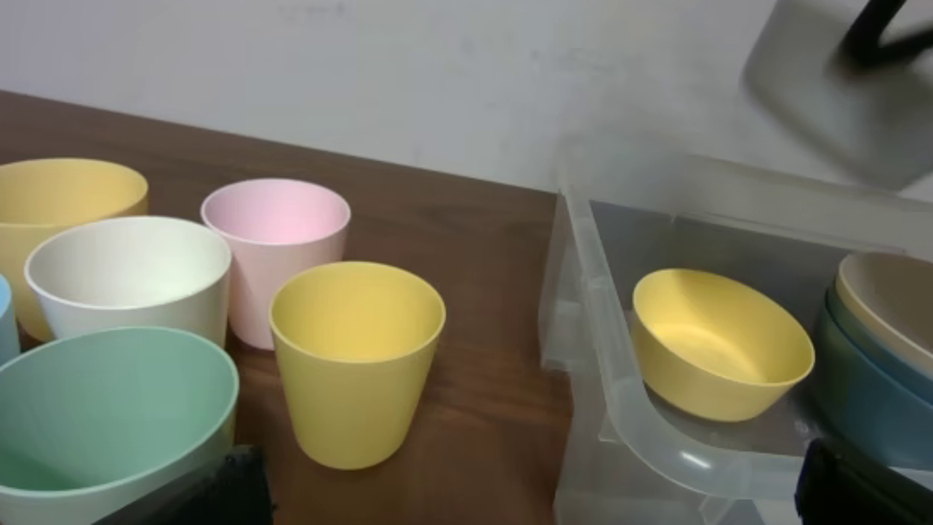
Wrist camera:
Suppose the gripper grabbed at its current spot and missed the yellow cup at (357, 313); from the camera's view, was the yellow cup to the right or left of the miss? left
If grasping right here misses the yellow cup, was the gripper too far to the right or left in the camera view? right
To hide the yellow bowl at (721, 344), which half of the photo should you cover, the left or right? right
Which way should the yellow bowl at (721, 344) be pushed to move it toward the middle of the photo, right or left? left
